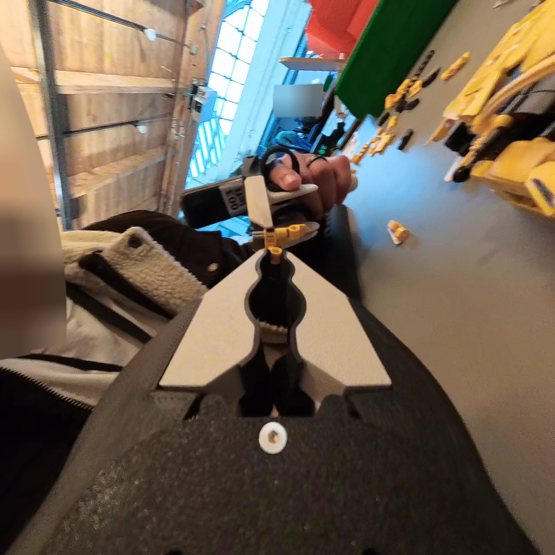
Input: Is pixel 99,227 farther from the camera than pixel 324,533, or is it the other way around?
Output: pixel 99,227
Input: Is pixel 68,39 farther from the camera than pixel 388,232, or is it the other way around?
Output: pixel 68,39
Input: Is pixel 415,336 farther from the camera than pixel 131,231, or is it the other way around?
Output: pixel 131,231
